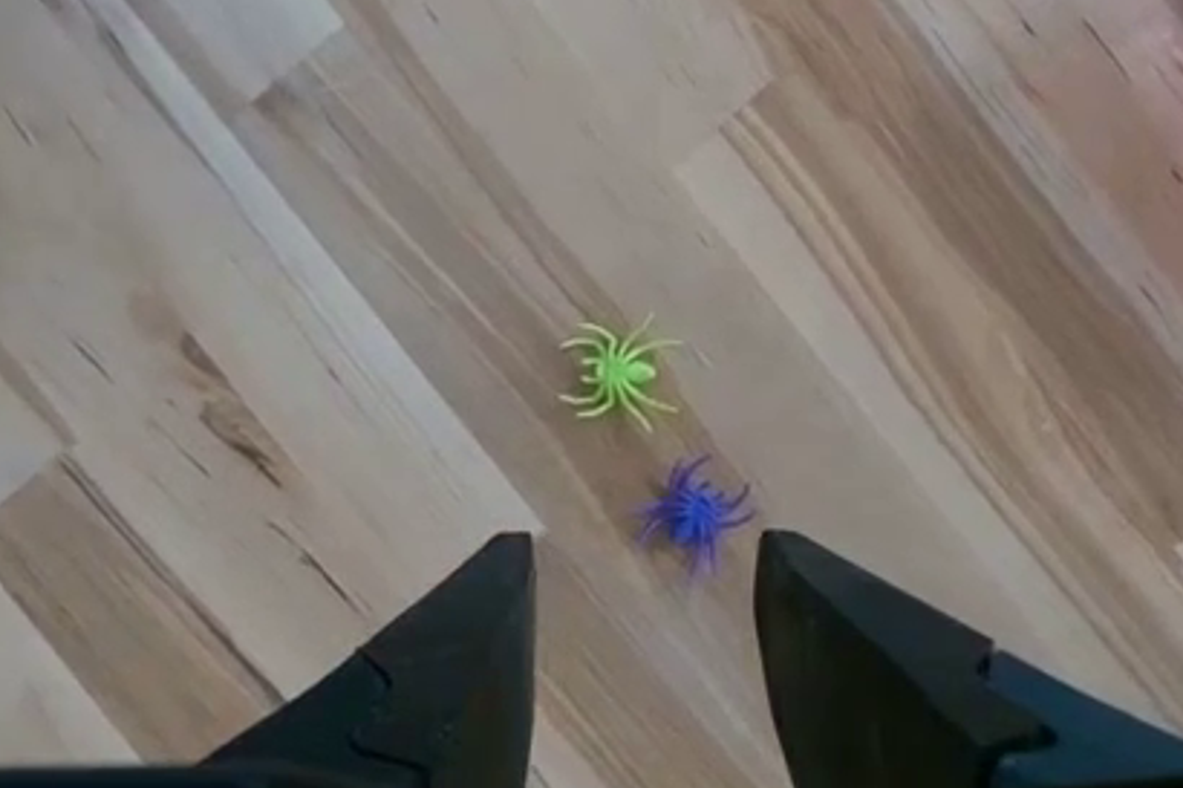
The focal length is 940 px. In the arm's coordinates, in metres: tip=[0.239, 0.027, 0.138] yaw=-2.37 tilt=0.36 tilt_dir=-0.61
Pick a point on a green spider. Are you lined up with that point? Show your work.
Green spider: pixel (621, 370)
Going straight down, the gripper lands at: (647, 473)
Error right in the image ≈ -0.007 m
Error up in the image ≈ 0.028 m
Image right, in the arm's axes = (cos(yaw), sin(yaw)) = (cos(-2.37), sin(-2.37)) = (-0.717, -0.697)
Image up, in the arm's axes = (-sin(yaw), cos(yaw)) = (0.697, -0.717)
Move = error right × image right + error up × image up = -0.007 × (-0.717, -0.697) + 0.028 × (0.697, -0.717) = (0.025, -0.015) m
New position = tip + move = (0.239, 0.027) + (0.025, -0.015) = (0.264, 0.012) m
Distance to move = √(0.025² + (-0.015)²) = 0.029 m
Lined up (within 0.02 m)? 0.029 ≥ 0.02, so no
